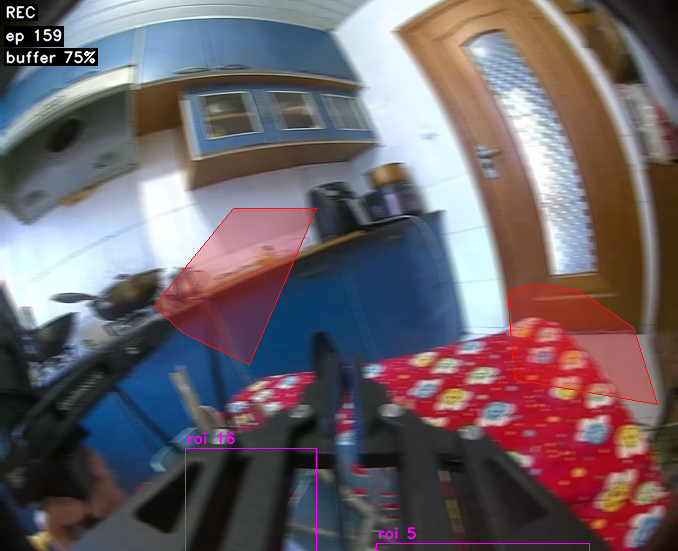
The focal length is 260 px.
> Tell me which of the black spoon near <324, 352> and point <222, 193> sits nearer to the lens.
The nearer one is the black spoon near <324, 352>.
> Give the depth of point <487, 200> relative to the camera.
It's about 110.2 centimetres away.
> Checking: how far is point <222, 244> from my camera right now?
Around 115.8 centimetres.
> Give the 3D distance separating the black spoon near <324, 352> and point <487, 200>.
Somewhere around 133.5 centimetres.
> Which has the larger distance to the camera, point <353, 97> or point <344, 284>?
Point <353, 97> sits farther back.
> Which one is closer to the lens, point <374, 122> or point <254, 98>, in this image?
Point <254, 98> is closer to the camera.
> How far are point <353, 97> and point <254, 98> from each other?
About 69.7 centimetres apart.
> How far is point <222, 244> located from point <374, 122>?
Close to 117.5 centimetres.
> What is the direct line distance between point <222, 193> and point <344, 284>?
That's roughly 80.5 centimetres.
